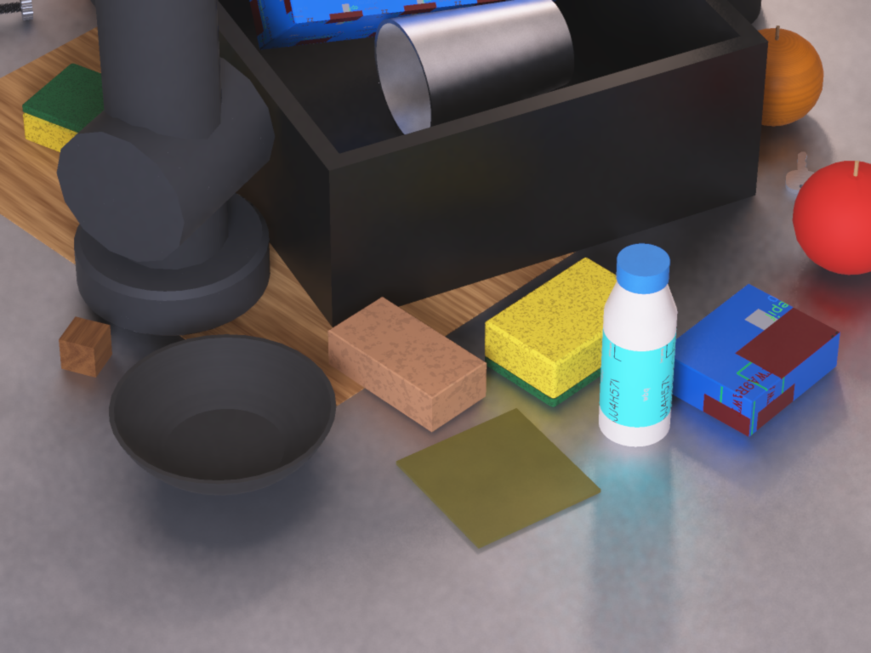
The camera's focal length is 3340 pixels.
Estimate the distance that separates the point at [278, 349] and the box at [751, 359]. [m]
Answer:
0.28 m
does the camera sit more than 1 m from the key at [798, 174]
Answer:
yes
Can you tell how far the bottle at [638, 349] is from the camera in m?
Answer:
1.91 m
Compute the depth of the point at [239, 206] in camera coordinates. [m]
Answer:
2.08 m
Give me the depth of the box at [751, 359]. [m]
Answer:
1.98 m
What's the distance to the tile at [498, 478] from the camera position in m?
Answer:
1.94 m
So how far away from us is the point at [566, 99] in this picture in m?
Answer:
2.02 m
Depth of the point at [435, 269] from the viewer in m?
Answer:
2.05 m
